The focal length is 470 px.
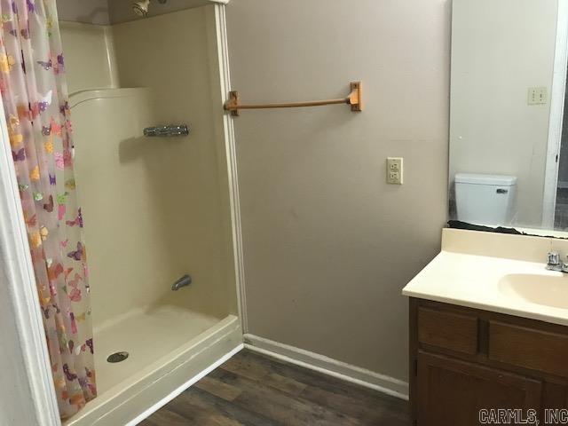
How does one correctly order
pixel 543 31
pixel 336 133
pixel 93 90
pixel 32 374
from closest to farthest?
pixel 32 374
pixel 543 31
pixel 336 133
pixel 93 90

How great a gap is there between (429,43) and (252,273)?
1.47 m

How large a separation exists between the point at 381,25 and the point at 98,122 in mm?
1636

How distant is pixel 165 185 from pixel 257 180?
0.72 metres

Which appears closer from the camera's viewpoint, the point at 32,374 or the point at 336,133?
the point at 32,374

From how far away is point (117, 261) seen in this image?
284cm

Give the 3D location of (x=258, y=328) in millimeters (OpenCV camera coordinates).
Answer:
(-143, 655, 2662)

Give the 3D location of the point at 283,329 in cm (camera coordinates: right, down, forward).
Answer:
(0, 63, 256)

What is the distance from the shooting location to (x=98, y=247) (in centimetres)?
274

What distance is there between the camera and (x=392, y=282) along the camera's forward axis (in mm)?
2135

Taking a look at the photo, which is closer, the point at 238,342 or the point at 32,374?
the point at 32,374

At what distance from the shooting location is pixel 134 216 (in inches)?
113

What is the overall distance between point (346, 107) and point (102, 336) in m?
1.88

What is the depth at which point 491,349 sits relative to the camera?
1447 millimetres

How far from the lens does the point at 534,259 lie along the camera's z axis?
1.75 metres

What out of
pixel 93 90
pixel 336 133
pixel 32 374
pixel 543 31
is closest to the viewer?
pixel 32 374

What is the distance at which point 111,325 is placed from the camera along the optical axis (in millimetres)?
2816

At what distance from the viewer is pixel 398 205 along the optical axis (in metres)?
2.04

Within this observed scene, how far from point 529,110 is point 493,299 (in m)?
0.72

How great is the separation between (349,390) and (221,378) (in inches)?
25.7

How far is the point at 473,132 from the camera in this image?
181cm

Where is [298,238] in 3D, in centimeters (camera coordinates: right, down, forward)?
(7, 13, 238)
